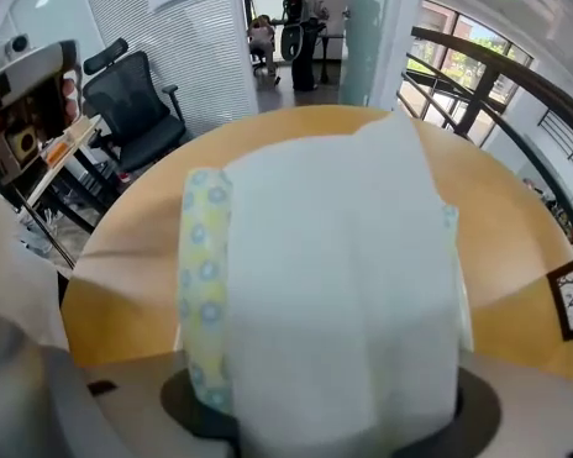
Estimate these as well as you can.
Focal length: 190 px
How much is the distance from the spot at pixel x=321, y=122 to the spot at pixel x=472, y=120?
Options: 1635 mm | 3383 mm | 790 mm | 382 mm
790 mm

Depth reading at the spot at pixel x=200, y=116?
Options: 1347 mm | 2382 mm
1347 mm

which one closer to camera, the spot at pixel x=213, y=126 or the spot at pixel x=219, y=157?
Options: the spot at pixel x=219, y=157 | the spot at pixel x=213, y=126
the spot at pixel x=219, y=157

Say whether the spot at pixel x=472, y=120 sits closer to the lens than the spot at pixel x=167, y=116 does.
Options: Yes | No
Yes

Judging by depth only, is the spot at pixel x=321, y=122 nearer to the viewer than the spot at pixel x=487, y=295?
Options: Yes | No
No

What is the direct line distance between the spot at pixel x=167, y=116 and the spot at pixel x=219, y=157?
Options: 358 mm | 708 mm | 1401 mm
1401 mm

